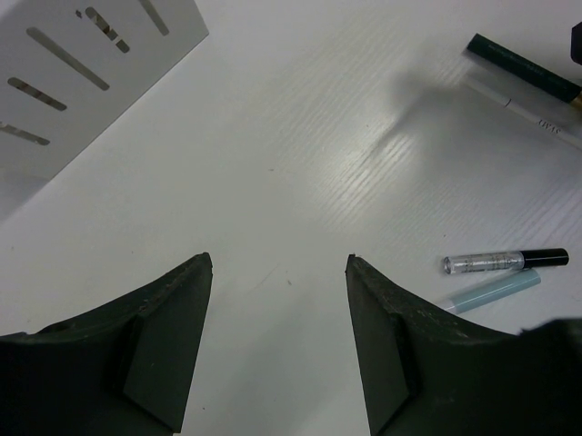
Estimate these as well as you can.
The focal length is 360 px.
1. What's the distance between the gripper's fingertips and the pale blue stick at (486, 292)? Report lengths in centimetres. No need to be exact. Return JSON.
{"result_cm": 21}
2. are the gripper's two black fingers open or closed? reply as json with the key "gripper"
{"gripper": "open"}
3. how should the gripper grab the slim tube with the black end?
gently pinch across its middle
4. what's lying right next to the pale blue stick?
a slim silvery tube with a black end
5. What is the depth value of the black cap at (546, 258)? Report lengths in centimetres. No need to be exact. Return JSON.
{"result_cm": 27}
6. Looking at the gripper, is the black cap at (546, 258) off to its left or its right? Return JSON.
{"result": "right"}
